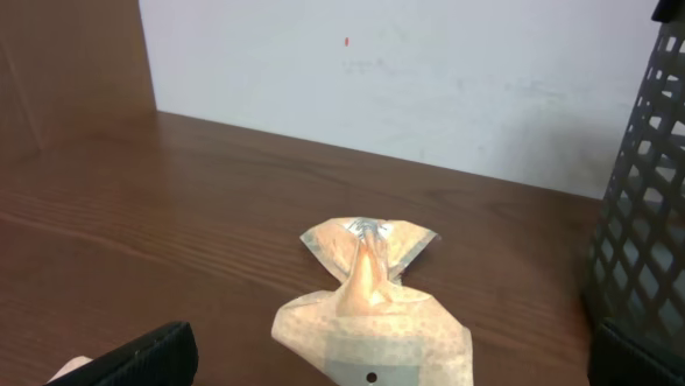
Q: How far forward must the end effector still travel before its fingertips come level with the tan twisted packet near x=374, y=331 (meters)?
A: 0.128
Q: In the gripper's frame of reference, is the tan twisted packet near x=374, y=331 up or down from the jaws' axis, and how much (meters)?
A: down 0.118
